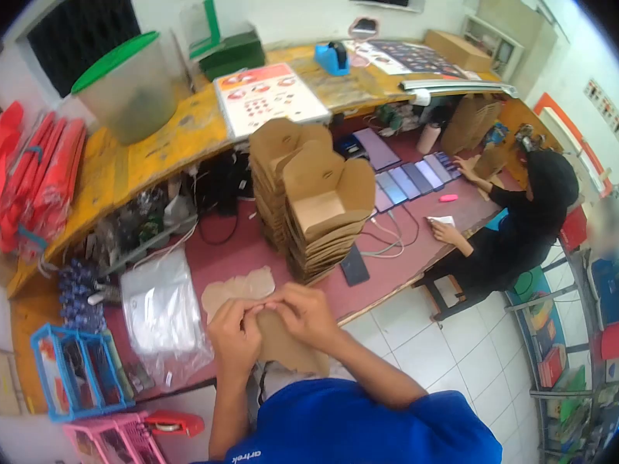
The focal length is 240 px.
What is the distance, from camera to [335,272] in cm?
76.7

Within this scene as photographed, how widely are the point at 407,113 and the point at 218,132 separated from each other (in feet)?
3.054

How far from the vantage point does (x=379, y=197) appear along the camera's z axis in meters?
0.871

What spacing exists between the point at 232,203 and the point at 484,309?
71.80 inches

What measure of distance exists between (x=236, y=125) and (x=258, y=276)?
46.7cm

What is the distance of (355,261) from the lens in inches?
30.38

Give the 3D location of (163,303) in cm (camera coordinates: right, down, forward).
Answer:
(-48.2, 23.3, 65.1)

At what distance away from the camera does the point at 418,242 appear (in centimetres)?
80.8

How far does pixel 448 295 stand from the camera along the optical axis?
118.1 cm

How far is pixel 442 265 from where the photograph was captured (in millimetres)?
1198

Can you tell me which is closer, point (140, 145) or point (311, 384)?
point (311, 384)

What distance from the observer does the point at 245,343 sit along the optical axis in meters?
0.291

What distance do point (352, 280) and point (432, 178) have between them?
58.3 centimetres

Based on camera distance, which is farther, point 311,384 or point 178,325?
point 178,325

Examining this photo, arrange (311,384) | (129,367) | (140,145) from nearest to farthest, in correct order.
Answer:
1. (311,384)
2. (140,145)
3. (129,367)

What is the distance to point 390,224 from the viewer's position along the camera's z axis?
32.77 inches

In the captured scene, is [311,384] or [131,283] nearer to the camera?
[311,384]

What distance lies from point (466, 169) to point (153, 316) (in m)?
1.439

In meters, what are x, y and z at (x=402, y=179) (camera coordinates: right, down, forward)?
(0.382, -0.217, 0.914)

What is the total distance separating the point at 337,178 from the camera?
1.333ft

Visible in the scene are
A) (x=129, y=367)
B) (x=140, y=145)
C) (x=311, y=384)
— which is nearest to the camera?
(x=311, y=384)

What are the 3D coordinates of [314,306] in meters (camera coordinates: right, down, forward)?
(0.008, 0.104, 0.319)

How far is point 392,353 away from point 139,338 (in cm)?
141.3
